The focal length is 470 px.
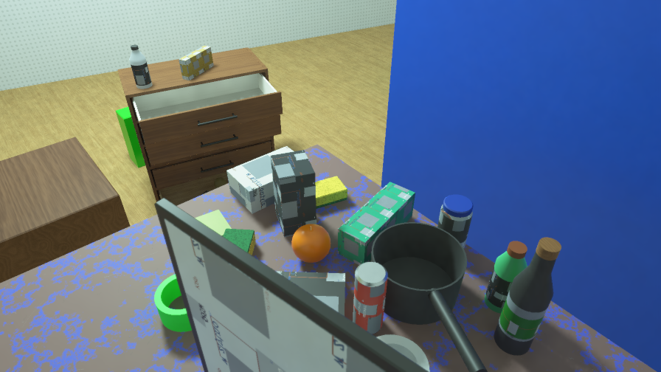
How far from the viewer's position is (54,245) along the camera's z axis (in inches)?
67.64

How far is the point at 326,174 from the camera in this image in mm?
1194

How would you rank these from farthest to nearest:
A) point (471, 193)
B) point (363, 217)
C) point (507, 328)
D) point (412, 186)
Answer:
point (412, 186) > point (471, 193) > point (363, 217) > point (507, 328)

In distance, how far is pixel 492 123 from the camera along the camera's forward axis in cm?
117.3

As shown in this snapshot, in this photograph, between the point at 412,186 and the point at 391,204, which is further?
the point at 412,186

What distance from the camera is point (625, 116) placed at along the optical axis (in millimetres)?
921

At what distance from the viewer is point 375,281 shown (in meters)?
0.740

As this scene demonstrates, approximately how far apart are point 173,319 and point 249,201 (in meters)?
0.330

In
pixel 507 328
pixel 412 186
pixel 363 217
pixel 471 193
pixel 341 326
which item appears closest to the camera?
pixel 341 326

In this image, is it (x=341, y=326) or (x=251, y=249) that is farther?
(x=251, y=249)

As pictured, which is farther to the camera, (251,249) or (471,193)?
(471,193)

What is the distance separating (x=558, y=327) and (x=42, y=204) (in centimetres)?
174.6

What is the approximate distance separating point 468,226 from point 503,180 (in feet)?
1.149

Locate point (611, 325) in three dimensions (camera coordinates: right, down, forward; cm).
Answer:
(68.3, 33.9, 113.3)

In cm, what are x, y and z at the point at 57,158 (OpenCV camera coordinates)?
(-116.1, -11.7, 198.4)

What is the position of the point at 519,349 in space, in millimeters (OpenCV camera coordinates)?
(314, 271, 775)

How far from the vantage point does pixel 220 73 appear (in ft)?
7.120

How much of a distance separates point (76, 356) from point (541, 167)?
1.040 m

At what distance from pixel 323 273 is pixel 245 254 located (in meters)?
0.635

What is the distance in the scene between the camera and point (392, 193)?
40.08 inches

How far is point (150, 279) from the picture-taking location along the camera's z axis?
918 millimetres

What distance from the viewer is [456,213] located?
2.957ft

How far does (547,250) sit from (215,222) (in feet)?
2.236
